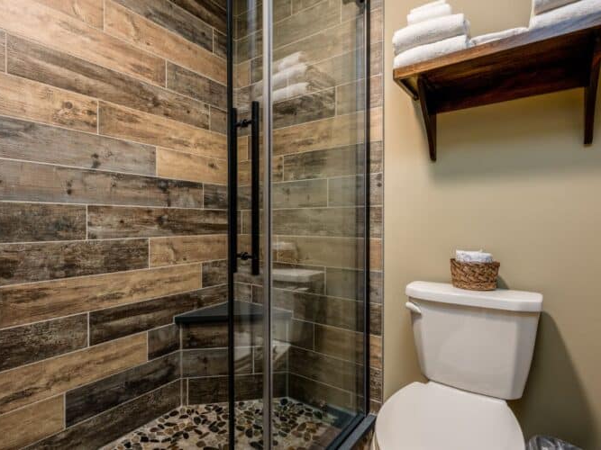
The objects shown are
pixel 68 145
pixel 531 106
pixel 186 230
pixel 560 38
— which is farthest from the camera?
pixel 186 230

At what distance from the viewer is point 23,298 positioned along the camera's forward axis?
128cm

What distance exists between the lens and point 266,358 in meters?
1.02

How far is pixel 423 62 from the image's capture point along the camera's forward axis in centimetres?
111

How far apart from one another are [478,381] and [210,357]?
4.44 ft

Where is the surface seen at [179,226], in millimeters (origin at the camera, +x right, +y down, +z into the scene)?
(-668, 7, 1856)

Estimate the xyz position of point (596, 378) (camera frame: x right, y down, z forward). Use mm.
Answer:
(962, 500, 1086)

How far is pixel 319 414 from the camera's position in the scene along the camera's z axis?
126 cm

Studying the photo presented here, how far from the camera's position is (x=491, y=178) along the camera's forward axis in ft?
4.09

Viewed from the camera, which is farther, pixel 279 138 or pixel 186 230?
pixel 186 230

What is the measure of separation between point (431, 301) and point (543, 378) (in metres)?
0.47

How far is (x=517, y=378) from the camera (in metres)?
1.07

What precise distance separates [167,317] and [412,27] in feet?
5.65

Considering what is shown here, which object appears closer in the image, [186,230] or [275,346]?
[275,346]

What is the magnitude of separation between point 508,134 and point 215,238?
1.59 meters

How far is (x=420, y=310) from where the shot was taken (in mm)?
1208

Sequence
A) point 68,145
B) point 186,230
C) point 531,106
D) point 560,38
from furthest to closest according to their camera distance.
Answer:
point 186,230 > point 68,145 > point 531,106 > point 560,38

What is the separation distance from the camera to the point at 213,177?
206cm

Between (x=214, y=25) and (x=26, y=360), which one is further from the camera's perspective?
(x=214, y=25)

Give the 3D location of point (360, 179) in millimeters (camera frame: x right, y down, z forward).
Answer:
(270, -204, 1499)

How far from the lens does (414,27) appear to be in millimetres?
1108

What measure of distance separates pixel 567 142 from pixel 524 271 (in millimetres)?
457

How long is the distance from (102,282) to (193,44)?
1378 mm
